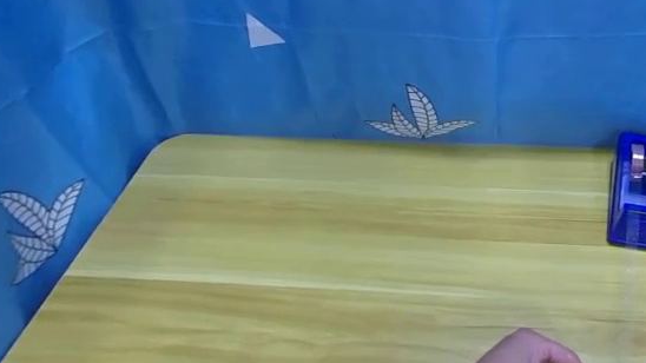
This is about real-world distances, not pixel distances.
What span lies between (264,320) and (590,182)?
0.438 m

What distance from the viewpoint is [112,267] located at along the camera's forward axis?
75.4cm

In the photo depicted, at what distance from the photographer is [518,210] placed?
0.699 metres

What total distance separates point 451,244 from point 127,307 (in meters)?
0.363

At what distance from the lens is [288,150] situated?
843 millimetres

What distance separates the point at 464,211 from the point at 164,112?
461mm

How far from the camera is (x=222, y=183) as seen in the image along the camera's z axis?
2.677 feet

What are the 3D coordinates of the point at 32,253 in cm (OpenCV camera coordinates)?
(-32.4, 8.6, 76.8)

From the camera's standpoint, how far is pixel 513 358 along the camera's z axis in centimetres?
48.4

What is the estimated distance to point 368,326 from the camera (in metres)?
0.633

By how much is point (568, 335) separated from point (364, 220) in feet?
0.915

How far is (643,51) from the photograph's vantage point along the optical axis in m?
0.588

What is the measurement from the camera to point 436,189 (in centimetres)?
74.1

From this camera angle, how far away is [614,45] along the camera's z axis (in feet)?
1.933

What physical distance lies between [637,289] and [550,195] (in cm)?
16.4

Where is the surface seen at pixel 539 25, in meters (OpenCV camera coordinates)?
(0.236, -0.190, 0.587)

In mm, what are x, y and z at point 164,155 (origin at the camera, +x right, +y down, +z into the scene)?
(-220, -45, 891)

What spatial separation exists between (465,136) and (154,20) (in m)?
0.433
